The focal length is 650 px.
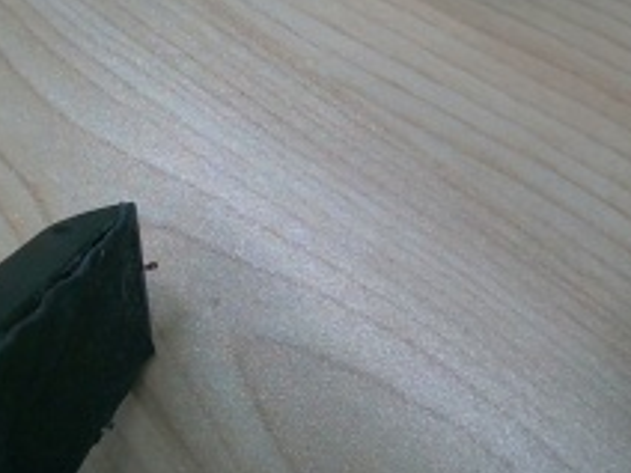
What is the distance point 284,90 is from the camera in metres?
0.12

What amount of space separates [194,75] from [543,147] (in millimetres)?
65

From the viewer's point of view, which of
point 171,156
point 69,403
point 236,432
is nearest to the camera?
point 69,403

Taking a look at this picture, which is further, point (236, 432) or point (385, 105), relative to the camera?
point (385, 105)

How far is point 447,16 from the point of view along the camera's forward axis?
123mm

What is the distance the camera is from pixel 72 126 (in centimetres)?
12.0

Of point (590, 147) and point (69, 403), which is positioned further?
point (590, 147)

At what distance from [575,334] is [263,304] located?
48 millimetres

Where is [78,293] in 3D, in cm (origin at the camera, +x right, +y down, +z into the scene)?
(-2.6, 0.6, 7.3)

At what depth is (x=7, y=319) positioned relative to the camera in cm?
6.4

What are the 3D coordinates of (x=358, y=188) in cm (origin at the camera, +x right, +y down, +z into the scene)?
(0.8, -0.8, 10.9)

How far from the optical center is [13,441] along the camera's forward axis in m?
0.06

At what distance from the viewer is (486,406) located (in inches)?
3.65

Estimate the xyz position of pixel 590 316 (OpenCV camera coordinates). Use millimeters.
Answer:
(42, 12, 96)

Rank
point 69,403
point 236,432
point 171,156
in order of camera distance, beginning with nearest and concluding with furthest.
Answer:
1. point 69,403
2. point 236,432
3. point 171,156

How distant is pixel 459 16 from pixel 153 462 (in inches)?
3.72

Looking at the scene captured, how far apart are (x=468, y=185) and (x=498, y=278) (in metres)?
0.02

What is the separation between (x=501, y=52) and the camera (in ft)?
0.39

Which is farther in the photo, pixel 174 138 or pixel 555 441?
pixel 174 138

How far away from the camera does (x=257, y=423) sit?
0.312 feet

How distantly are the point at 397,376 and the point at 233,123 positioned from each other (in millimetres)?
53

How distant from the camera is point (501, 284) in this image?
0.327 ft

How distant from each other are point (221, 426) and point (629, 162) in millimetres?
79
